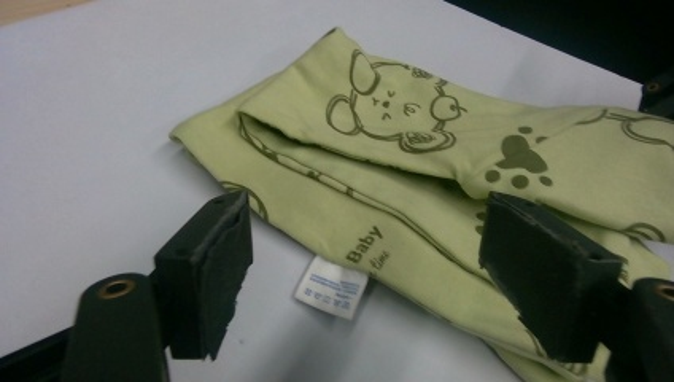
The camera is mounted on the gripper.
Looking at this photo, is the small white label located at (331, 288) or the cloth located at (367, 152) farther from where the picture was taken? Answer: the cloth
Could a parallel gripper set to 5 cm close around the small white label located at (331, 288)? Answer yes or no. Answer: yes
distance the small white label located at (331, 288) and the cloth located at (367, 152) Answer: 74 mm
